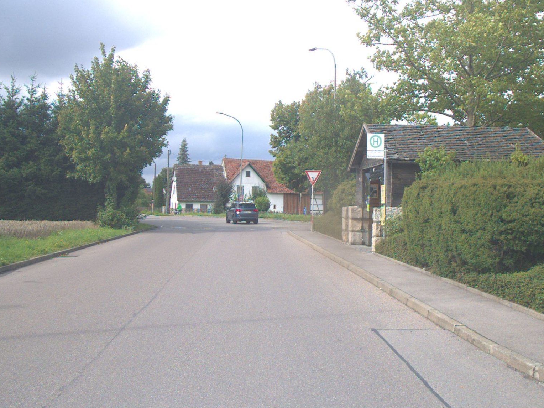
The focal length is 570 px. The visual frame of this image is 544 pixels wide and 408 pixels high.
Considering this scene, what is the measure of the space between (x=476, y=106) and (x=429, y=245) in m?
13.7

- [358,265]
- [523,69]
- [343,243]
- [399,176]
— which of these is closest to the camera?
[358,265]

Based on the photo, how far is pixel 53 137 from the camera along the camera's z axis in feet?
115

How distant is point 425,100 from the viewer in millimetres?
24841

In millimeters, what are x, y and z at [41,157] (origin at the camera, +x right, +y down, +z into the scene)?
(-13572, -2623, 33935)

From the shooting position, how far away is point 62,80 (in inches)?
1385

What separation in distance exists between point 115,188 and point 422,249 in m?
23.1

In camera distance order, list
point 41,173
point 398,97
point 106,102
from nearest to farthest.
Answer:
point 398,97
point 106,102
point 41,173

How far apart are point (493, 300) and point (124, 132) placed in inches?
968

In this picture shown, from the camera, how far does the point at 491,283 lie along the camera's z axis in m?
8.77

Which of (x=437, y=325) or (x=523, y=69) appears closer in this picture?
(x=437, y=325)

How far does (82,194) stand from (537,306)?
103 feet

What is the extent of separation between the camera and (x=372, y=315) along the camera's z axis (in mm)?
7975

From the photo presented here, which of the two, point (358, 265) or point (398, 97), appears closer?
point (358, 265)

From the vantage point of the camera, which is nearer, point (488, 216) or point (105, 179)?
point (488, 216)

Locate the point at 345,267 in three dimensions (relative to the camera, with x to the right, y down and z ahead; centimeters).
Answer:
(180, 148, 1397)

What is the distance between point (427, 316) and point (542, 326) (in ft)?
5.16

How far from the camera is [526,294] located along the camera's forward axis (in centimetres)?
775

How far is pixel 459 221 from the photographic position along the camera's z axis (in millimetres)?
9783

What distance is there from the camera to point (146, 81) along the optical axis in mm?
33838

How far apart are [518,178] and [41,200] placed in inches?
1225

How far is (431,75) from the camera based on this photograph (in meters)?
25.2

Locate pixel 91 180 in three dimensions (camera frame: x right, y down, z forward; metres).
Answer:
(-10.27, -1.28, 32.77)
